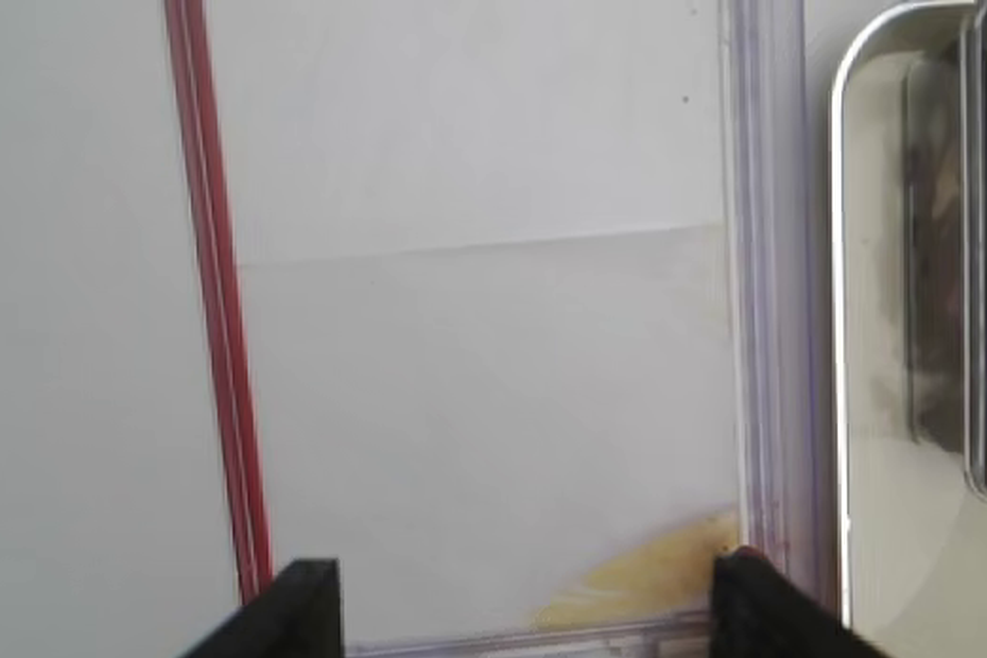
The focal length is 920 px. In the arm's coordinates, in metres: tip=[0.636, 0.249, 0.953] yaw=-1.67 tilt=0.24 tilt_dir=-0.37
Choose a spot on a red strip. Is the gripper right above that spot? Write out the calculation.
Red strip: pixel (220, 339)
Where the gripper would land: (484, 418)
Offset right in the picture ≈ -0.080 m
Offset up in the picture ≈ 0.026 m
Picture right, in the arm's axes = (cos(yaw), sin(yaw)) = (cos(-1.67), sin(-1.67)) = (-0.099, -0.995)
Picture up, in the arm's axes = (-sin(yaw), cos(yaw)) = (0.995, -0.099)
Move = offset right × picture right + offset up × picture up = -0.080 × (-0.099, -0.995) + 0.026 × (0.995, -0.099) = (0.034, 0.077) m
New position = tip + move = (0.636, 0.249) + (0.034, 0.077) = (0.670, 0.326) m
Length of the move = √(0.034² + 0.077²) = 0.084 m
Lined up (within 0.02 m)? 0.084 ≥ 0.02, so no
